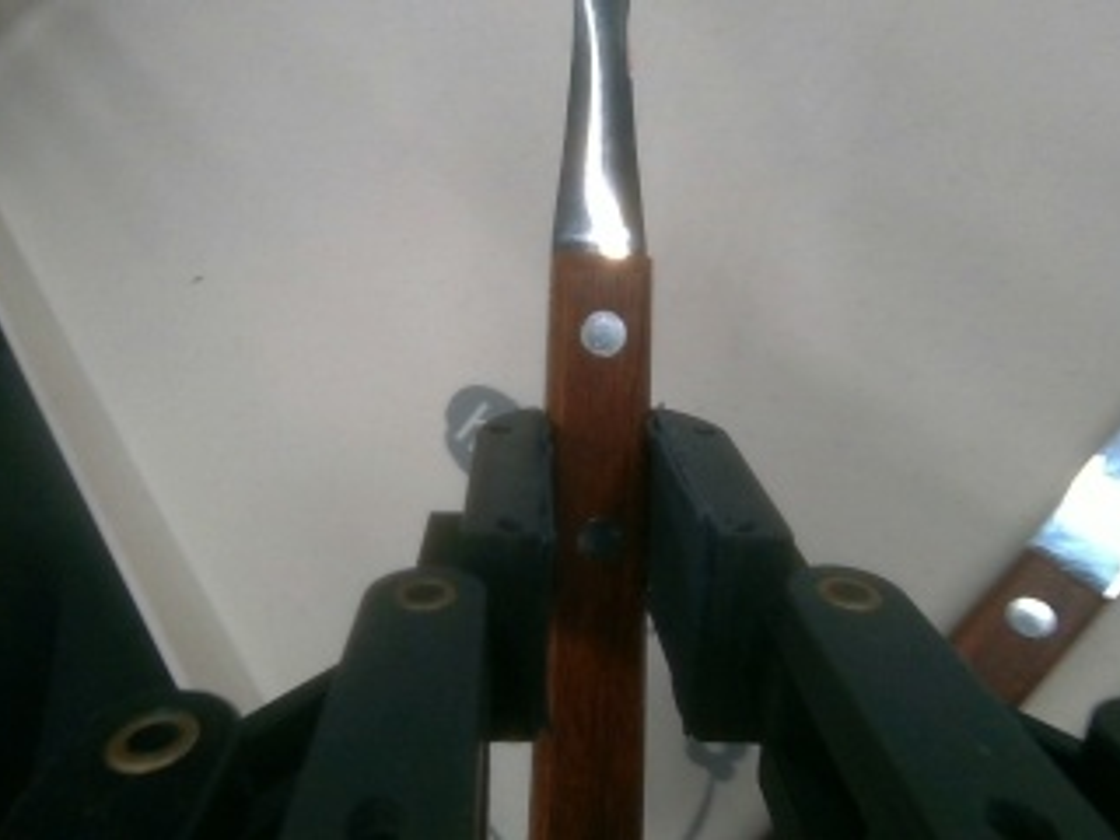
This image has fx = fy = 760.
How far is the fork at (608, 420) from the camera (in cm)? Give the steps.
True size ~ 1.2 cm
Endpoints: (547, 419), (645, 421)
Size in the image = sqrt((645 - 547)**2 + (421 - 419)**2) = 98 px
Depth = focal length * true size / size in the image = 760 * 1.2 / 98 = 9.3 cm
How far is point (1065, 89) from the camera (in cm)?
14.9
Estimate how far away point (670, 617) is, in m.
0.083
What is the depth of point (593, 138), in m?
0.094
